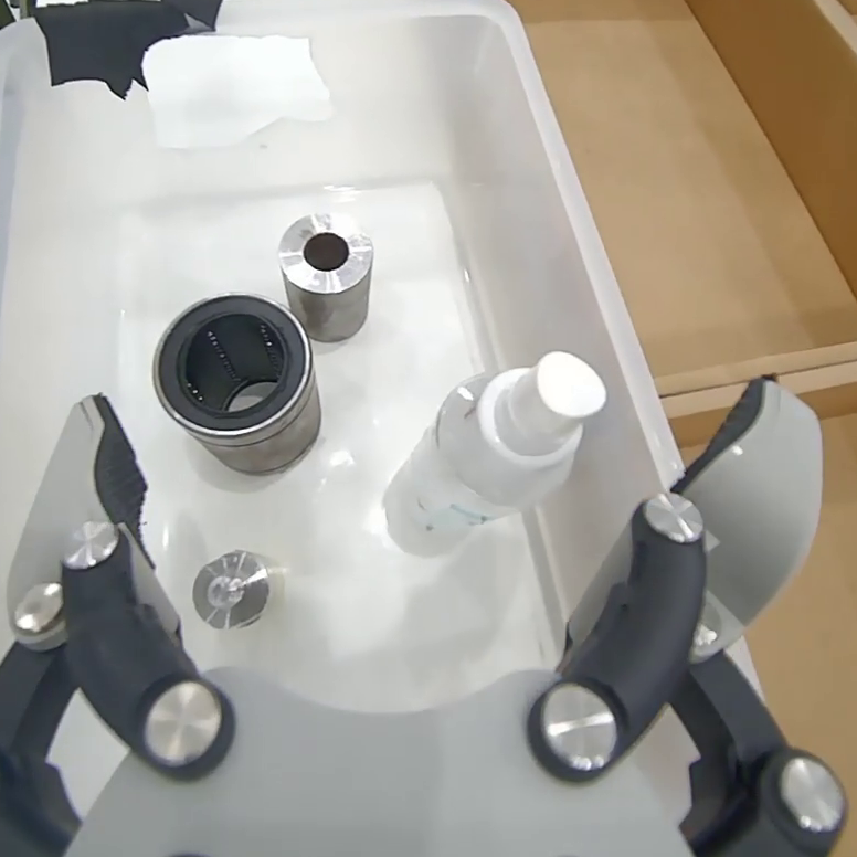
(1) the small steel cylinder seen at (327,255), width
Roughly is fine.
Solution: From the image, the width of the small steel cylinder seen at (327,255) is estimated at 3 cm.
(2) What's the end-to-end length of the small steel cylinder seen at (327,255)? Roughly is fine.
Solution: Measured end to end, the small steel cylinder seen at (327,255) is approximately 6 cm.
